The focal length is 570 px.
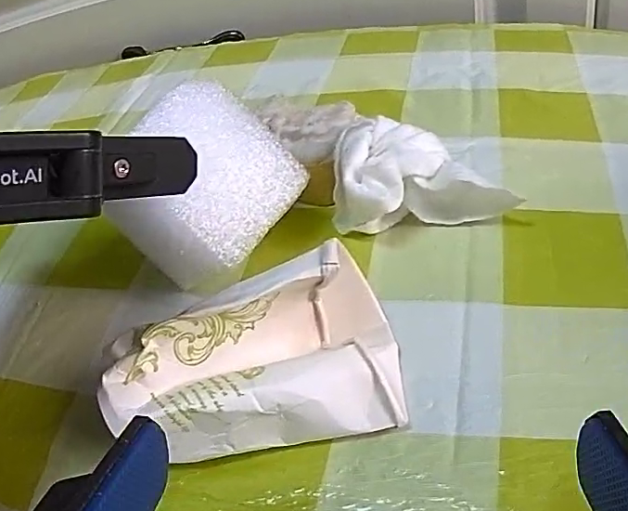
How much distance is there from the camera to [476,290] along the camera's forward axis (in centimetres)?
22.4

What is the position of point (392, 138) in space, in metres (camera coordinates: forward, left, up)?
(0.239, -0.033, 0.050)

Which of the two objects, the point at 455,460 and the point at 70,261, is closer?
the point at 455,460

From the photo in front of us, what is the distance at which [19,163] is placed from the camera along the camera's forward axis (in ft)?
0.40

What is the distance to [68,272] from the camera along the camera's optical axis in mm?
286

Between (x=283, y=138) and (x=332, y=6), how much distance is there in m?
0.23

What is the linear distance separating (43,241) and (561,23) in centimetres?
41.6

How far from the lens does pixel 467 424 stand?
183mm

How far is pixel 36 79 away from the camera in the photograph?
1.735 feet

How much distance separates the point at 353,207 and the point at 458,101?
137mm

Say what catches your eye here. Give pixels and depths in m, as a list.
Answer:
- crumpled printed paper bag [268,365]: 0.185 m
- table [557,107]: 0.308 m
- foam block [213,178]: 0.197 m
- tissue [397,178]: 0.231 m

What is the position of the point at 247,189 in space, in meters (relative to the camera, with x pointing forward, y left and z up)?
(0.202, 0.024, 0.023)

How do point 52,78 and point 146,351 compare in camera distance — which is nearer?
point 146,351

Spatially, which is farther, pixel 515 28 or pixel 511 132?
pixel 515 28

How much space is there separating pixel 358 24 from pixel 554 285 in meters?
0.33

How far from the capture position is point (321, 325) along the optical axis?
8.05 inches

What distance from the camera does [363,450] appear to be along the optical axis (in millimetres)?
185

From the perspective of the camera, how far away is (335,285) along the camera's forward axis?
0.675 ft
